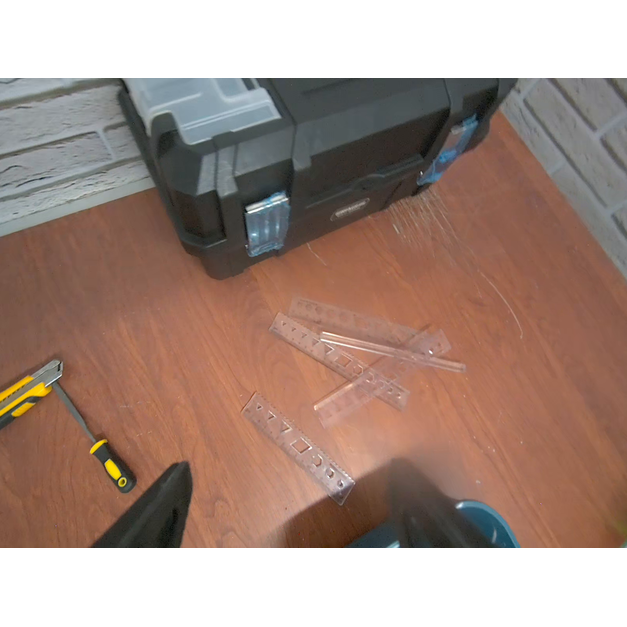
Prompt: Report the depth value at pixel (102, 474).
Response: Pixel (102, 474) sits 278 millimetres from the camera.

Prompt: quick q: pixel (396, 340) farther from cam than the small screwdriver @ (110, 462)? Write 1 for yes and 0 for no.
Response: 1

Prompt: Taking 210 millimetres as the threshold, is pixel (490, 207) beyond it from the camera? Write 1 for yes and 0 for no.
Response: 1

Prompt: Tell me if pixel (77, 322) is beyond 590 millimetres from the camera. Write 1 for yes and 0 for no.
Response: 0

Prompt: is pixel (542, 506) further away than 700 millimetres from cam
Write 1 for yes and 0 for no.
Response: 0

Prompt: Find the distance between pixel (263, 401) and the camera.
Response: The range from the camera to pixel (263, 401) is 333 millimetres.

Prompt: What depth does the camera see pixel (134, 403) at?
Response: From the viewpoint of this photo, pixel (134, 403) is 303 millimetres away.

